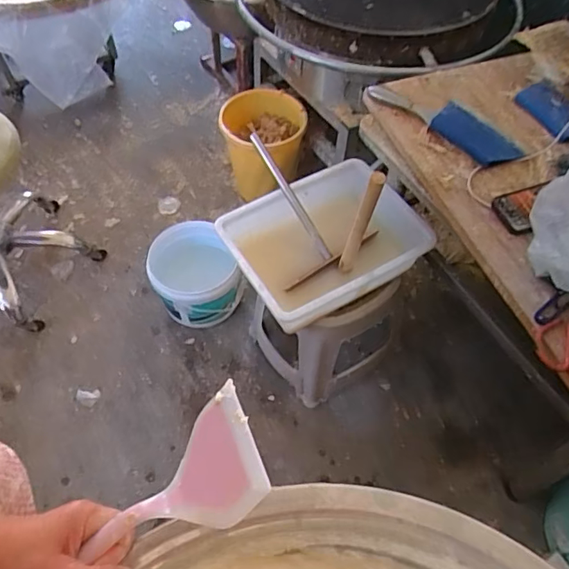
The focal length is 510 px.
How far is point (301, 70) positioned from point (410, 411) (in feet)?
2.77

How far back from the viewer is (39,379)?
126.8cm

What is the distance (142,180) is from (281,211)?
2.580 ft

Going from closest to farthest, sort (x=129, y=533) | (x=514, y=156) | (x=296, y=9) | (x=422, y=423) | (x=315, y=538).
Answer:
1. (x=129, y=533)
2. (x=315, y=538)
3. (x=514, y=156)
4. (x=296, y=9)
5. (x=422, y=423)

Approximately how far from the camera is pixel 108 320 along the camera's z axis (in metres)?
1.37

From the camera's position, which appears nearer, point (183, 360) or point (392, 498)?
point (392, 498)

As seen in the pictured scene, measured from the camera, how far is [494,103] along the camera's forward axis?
951 millimetres

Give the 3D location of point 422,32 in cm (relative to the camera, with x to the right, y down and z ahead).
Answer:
(27.5, -50.1, 102.0)

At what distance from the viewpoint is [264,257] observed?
104.6 centimetres

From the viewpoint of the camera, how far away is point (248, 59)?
1643 mm

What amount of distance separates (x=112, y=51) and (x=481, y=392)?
5.606ft

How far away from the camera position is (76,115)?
1.76 meters

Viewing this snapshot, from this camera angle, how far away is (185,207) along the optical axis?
1560 millimetres

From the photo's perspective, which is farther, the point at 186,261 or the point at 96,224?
the point at 96,224

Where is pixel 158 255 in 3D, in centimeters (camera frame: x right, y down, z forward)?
(-31.0, -7.2, 126.8)

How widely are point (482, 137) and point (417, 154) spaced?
127 mm

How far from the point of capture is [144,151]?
1677 mm

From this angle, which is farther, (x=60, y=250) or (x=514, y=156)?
(x=60, y=250)

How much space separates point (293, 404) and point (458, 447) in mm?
400

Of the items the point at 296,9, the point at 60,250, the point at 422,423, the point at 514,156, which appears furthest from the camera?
the point at 60,250

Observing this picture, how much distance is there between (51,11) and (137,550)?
5.109 ft

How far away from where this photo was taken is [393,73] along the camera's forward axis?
1030mm

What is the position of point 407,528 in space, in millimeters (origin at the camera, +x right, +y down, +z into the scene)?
(99, 197, 415)
